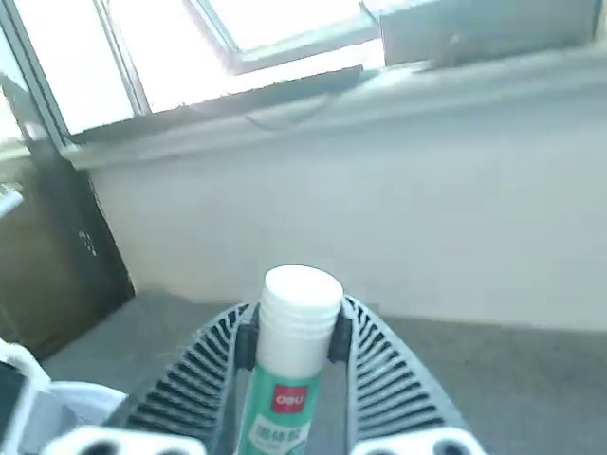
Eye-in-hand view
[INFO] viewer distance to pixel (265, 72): 0.902 m
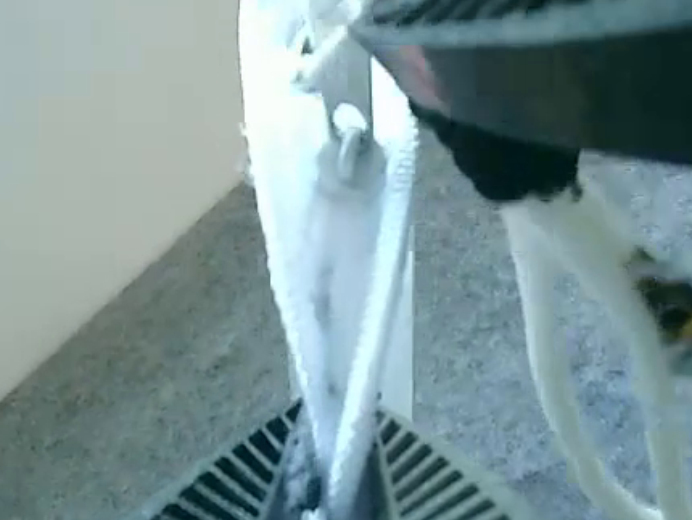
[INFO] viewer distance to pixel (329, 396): 0.135 m
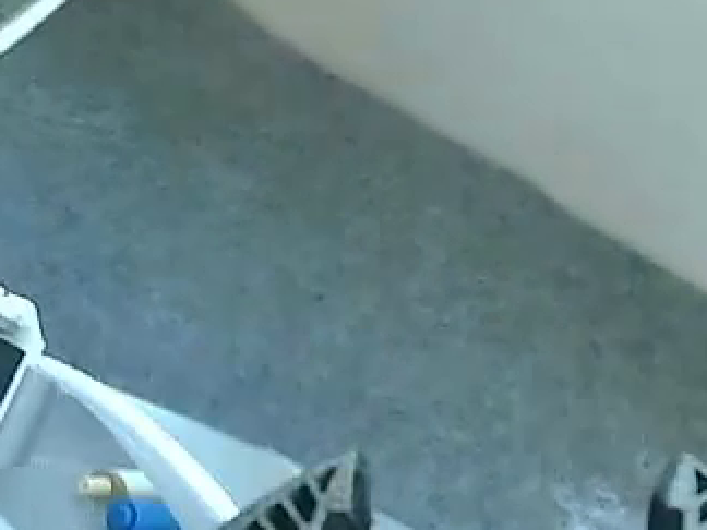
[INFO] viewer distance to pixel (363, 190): 0.597 m
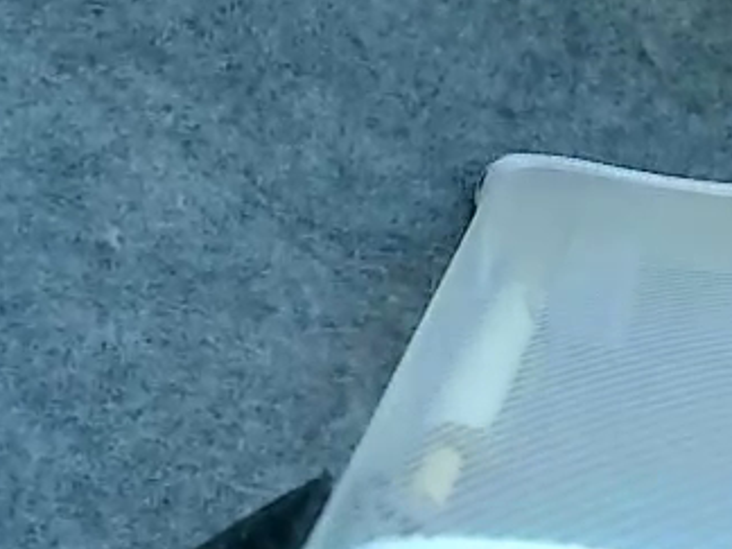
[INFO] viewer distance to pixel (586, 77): 0.270 m
